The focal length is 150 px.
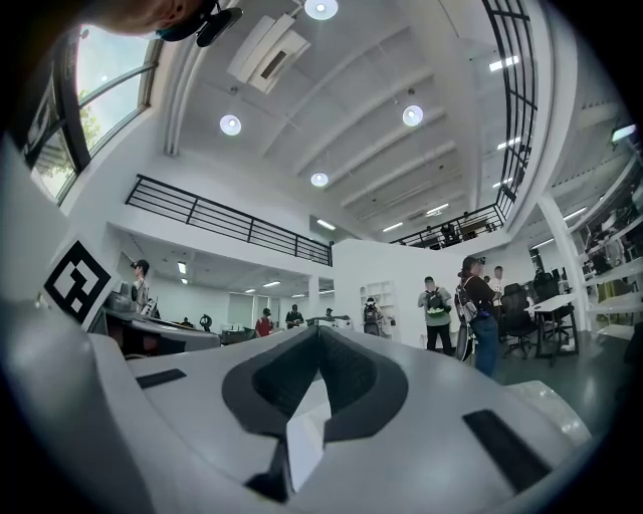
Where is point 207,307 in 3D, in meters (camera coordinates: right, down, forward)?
(-5.374, 2.525, 5.883)

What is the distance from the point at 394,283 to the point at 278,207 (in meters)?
3.973

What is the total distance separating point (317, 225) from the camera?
278.53 inches

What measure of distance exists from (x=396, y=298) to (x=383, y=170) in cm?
461.6

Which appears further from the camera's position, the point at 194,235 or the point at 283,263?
the point at 283,263

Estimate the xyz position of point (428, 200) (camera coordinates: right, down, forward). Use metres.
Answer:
(4.992, -2.527, 6.105)

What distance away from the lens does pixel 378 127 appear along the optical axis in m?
3.674

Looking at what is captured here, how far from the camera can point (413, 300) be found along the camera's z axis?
3104 millimetres

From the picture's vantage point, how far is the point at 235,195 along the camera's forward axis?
363.7cm

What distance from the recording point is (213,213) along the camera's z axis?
3085mm

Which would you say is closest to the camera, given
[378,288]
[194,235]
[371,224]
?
[194,235]

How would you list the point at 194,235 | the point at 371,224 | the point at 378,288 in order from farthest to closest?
the point at 371,224 > the point at 378,288 > the point at 194,235

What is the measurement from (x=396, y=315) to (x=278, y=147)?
19.238ft

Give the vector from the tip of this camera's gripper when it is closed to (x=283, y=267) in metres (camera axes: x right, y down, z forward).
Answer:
(-0.991, 0.302, 3.721)

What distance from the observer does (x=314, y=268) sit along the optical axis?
4571 mm

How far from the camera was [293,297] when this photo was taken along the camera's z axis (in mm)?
8415

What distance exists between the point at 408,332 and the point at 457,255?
2.070 m

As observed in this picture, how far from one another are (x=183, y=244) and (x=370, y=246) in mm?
4504

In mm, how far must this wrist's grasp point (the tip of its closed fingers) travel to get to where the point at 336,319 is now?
4074

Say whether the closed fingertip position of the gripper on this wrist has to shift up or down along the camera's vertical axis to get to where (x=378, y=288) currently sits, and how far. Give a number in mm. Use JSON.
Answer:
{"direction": "down", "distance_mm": 848}

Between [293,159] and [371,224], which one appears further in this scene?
[371,224]

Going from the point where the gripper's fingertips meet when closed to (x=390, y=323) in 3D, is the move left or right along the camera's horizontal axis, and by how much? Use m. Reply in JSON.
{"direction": "right", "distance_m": 1.595}

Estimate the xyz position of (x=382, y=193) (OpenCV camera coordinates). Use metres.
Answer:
(2.555, -2.597, 6.010)

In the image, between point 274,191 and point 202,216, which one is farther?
point 274,191

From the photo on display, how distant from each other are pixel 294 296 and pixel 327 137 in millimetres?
7399

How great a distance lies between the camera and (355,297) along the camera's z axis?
4150 millimetres

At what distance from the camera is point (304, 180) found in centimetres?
548.8
